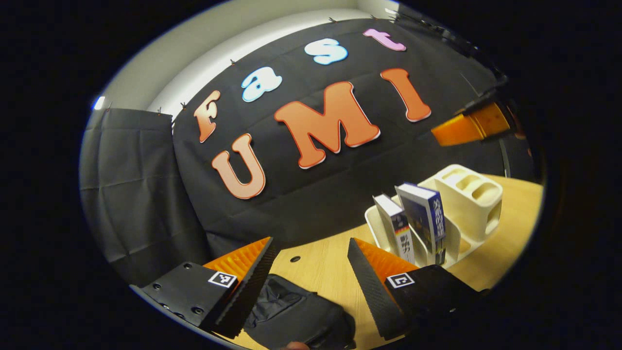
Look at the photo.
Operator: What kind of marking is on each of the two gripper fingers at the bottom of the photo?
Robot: Each finger has a small square black-and-white marker on it.
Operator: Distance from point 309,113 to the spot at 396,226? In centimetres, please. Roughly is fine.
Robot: 60
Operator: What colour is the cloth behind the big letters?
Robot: The cloth behind the letters is black.
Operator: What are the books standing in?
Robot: The books are standing in a white plastic rack on the table.
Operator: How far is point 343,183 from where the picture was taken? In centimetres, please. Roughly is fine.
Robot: 69
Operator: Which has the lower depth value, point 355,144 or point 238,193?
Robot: point 355,144
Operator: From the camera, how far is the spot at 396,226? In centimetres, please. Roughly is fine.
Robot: 24
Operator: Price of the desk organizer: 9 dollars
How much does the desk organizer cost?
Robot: The desk organizer costs 9 dollars.
